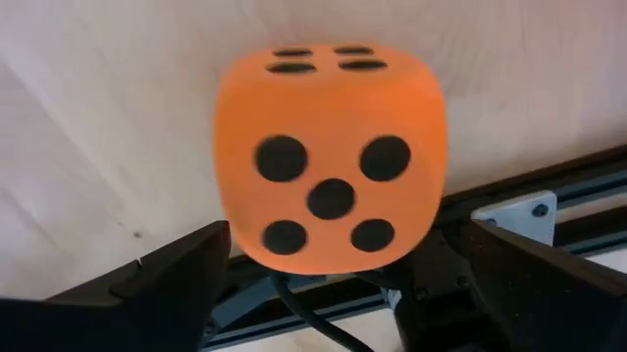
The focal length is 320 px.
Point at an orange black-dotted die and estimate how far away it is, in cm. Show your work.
Position in the image: (331, 196)
Edge pixels: (215, 164), (446, 153)
Apparent size = √((446 − 215)² + (164 − 153)²) = 231 px
Physical size ≈ 7.5 cm
Depth = focal length × physical size ÷ apparent size = 320 × 7.5 ÷ 231 = 10.4 cm
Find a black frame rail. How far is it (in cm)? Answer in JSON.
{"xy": [580, 183], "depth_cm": 18.9}
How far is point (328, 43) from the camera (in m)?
0.156
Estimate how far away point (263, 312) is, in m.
0.239
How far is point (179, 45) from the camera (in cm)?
15.2
